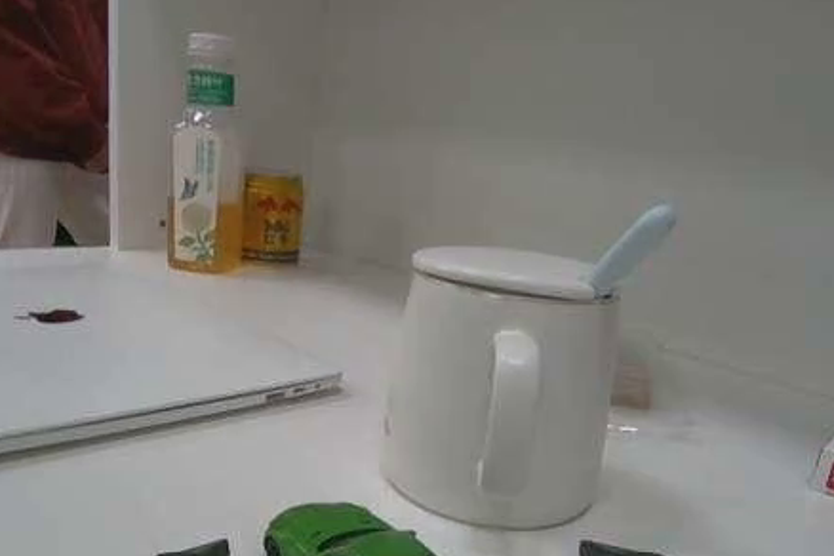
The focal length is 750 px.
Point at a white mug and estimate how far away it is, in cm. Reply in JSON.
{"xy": [496, 431], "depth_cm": 24.6}
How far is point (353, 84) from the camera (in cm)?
80.8
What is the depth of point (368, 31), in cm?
77.8
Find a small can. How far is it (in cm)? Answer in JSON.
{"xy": [271, 193], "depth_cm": 71.5}
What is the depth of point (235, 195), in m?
0.676
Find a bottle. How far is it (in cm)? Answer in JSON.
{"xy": [208, 160], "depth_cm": 65.0}
